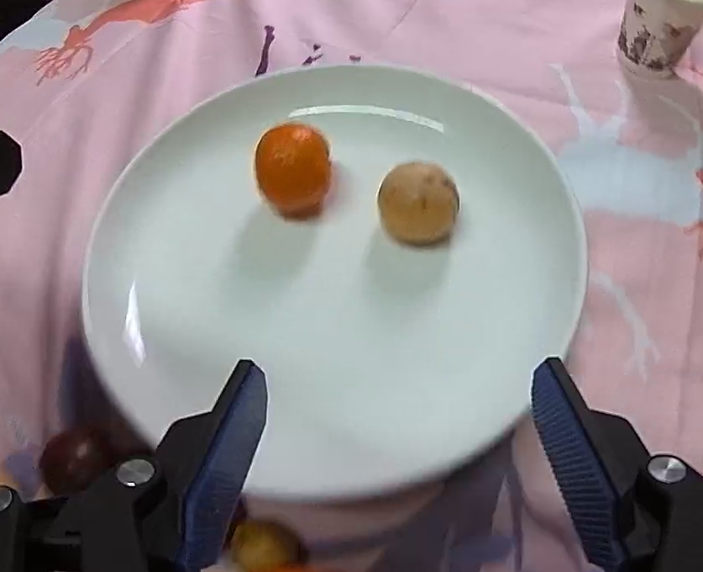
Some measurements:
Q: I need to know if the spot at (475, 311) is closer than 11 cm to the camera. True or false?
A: False.
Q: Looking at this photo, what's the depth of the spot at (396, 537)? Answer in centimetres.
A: About 20.2 cm.
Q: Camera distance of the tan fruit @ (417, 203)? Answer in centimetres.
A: About 24.5 cm.
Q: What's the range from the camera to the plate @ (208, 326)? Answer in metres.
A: About 0.256 m.
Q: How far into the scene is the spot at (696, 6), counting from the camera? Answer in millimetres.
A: About 257 mm.
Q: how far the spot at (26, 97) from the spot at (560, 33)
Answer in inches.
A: About 19.2 in.
